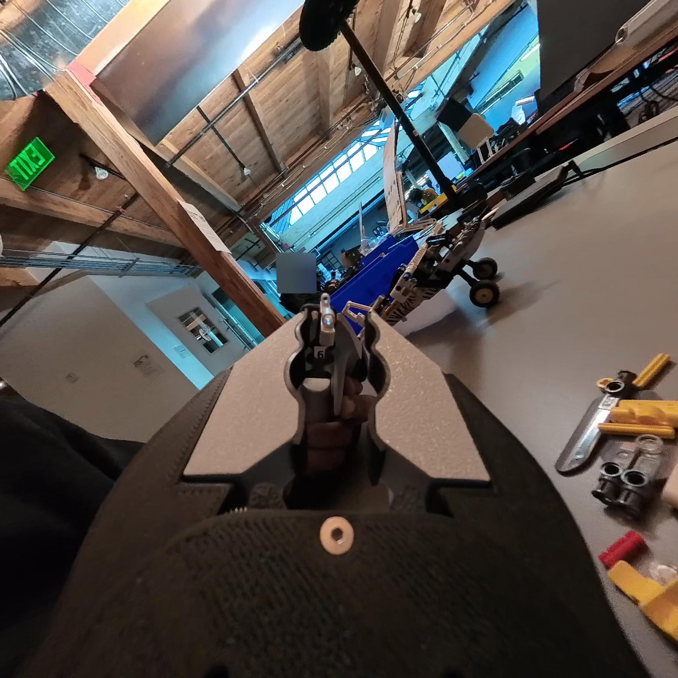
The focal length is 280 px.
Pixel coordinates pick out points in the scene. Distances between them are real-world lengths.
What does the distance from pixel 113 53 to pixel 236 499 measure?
3.014 metres

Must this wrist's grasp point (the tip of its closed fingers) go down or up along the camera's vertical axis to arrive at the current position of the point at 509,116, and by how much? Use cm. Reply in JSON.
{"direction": "up", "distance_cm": 368.4}

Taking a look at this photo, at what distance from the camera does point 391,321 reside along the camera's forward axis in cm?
43.4

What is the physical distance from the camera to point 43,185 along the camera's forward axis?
9.584 feet

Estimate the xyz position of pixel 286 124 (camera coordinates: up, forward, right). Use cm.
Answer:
(368.5, 487.9, -89.9)

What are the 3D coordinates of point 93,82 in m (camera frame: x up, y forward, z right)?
(1.759, 1.948, -1.682)

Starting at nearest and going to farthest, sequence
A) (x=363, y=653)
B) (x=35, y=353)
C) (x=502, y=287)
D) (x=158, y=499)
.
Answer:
(x=363, y=653)
(x=158, y=499)
(x=502, y=287)
(x=35, y=353)

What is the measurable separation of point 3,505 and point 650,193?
652mm

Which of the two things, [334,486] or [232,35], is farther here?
[232,35]

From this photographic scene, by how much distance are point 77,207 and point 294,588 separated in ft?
15.223

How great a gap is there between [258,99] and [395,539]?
5.268 metres

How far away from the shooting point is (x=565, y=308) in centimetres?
23.1

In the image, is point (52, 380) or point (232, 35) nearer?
point (232, 35)

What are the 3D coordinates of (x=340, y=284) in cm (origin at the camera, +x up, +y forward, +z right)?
(50.0, 258.8, 1.4)

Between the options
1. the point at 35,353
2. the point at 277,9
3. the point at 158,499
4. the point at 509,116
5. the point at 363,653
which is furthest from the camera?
the point at 509,116

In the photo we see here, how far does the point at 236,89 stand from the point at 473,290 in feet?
15.456

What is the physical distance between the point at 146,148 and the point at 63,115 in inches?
31.02

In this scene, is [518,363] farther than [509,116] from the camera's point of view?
No

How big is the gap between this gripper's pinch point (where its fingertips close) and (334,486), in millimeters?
167

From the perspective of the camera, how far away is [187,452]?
0.223 feet

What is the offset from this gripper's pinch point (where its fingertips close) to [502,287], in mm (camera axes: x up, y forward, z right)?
(48, 193, 198)

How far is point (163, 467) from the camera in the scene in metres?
0.064

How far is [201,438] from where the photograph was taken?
0.071 m

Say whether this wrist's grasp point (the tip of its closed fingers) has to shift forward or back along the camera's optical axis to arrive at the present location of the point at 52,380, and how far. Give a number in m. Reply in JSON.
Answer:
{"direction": "forward", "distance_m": 3.715}

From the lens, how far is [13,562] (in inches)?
8.09

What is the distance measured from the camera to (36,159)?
2087 millimetres

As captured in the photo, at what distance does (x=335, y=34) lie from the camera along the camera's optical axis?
5.143 feet
